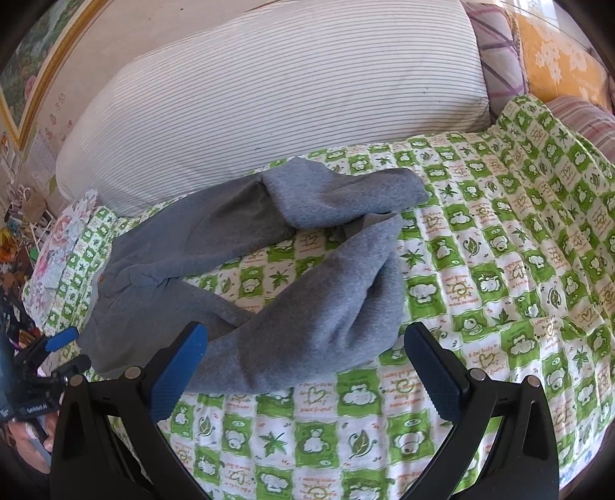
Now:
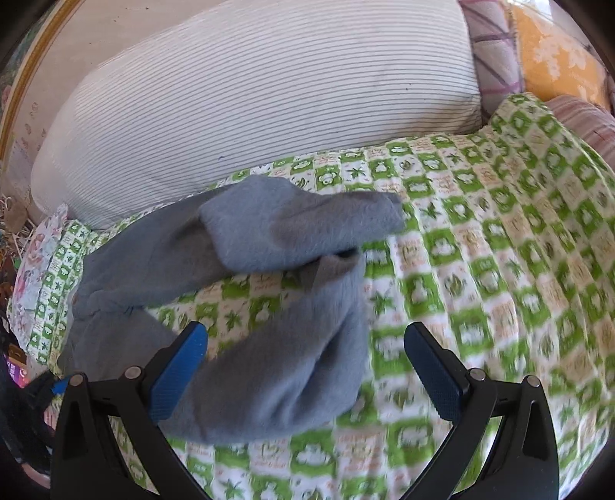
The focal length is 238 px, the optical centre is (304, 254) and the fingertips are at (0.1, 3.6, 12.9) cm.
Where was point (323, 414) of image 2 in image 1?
[373, 342]
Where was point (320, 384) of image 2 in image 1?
[370, 314]
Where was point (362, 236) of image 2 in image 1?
[396, 201]
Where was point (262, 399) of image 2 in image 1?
[313, 336]
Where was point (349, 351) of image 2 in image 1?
[392, 289]
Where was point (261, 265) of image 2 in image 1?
[316, 219]
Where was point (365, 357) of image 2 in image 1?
[403, 300]
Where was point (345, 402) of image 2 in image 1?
[390, 335]
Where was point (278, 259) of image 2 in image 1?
[331, 214]
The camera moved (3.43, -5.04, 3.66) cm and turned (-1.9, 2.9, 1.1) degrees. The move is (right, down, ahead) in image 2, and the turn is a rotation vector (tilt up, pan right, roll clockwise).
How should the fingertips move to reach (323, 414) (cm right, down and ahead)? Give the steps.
Match in image 1: (373, 342)
Lens distortion: too large to triangulate
Estimated depth ≈ 14.7 cm
Right of the camera ≈ 1.4 cm
Down from the camera ≈ 11.9 cm
Offset = (right, down, depth) − fingertips = (1.4, 11.9, 14.7) − (0.1, 3.6, 12.9) = (1.3, 8.3, 1.8) cm
Between the fingers? no
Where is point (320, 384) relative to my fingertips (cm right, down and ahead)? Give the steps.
Match in image 1: (370, 314)
Lens distortion: too large to triangulate
Estimated depth ≈ 15.2 cm
Right of the camera ≈ 1.1 cm
Down from the camera ≈ 9.4 cm
Offset = (right, down, depth) − fingertips = (1.1, 9.4, 15.2) − (0.1, 3.6, 12.9) = (1.0, 5.8, 2.3) cm
Between the fingers? no
